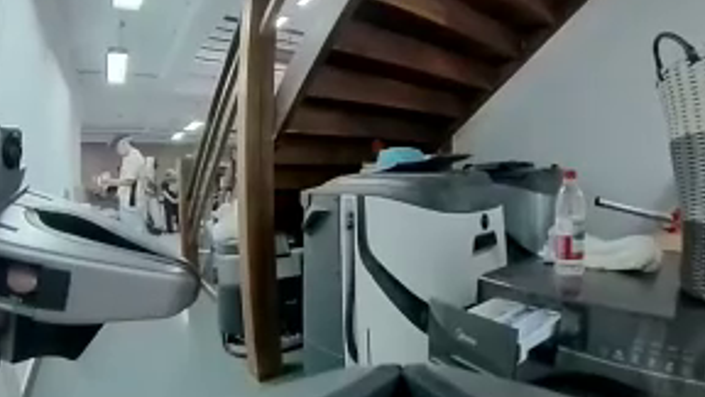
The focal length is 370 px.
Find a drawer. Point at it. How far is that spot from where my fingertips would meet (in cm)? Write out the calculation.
Where the fingertips would meet: pixel (378, 363), depth ≈ 10.7 cm
Drawer: pixel (505, 332), depth ≈ 52.3 cm
Ahead = object depth - fingertip depth = 52.3 - 10.7 = 41.6 cm
Right of the fingertips ≈ 16.3 cm
Down from the fingertips ≈ 16.1 cm
Straight-line distance = sqrt(ahead^2 + right^2 + down^2) = sqrt(41.6^2 + 16.3^2 + 16.1^2) = 47.5 cm
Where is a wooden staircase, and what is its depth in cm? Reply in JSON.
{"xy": [263, 185], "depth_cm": 177.6}
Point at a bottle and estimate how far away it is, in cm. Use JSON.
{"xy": [571, 219], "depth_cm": 73.4}
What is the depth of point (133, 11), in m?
2.643
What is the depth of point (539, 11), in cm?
177.8
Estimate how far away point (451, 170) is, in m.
1.180
